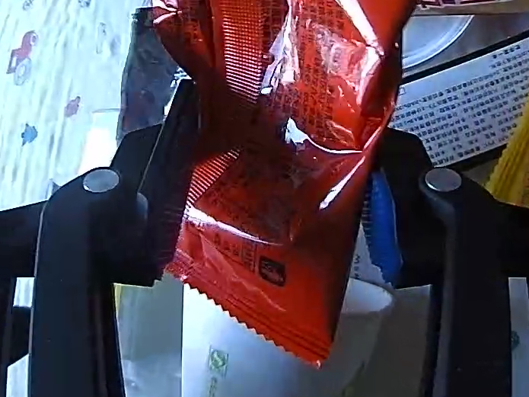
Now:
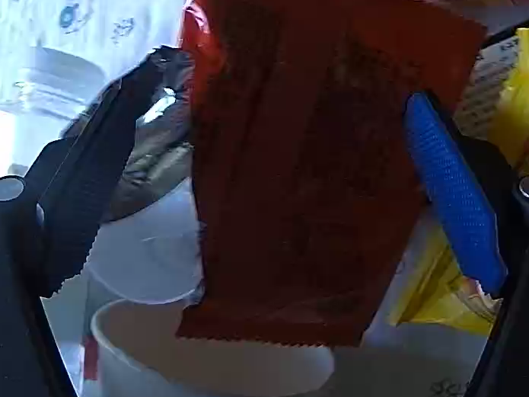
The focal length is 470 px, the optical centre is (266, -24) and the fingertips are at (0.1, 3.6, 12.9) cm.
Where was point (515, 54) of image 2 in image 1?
out of view
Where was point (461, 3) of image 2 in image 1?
[503, 6]
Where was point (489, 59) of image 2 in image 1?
[524, 48]
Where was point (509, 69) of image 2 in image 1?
out of view
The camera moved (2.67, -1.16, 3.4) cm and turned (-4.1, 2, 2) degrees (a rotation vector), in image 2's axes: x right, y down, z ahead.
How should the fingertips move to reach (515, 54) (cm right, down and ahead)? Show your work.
In image 1: out of view, so can't triangulate
Depth: about 13.0 cm
Right of the camera: about 7.8 cm
Down from the camera: about 2.4 cm
Offset = (right, down, depth) - fingertips = (7.8, 2.4, 13.0) - (0.1, 3.6, 12.9) = (7.7, -1.2, 0.1) cm
Between the fingers? no
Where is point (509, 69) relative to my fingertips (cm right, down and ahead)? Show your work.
In image 1: out of view, so can't triangulate
Depth: about 12.9 cm
Right of the camera: about 7.5 cm
Down from the camera: about 2.9 cm
Offset = (right, down, depth) - fingertips = (7.5, 2.9, 12.9) - (0.1, 3.6, 12.9) = (7.4, -0.7, 0.0) cm
Between the fingers? no
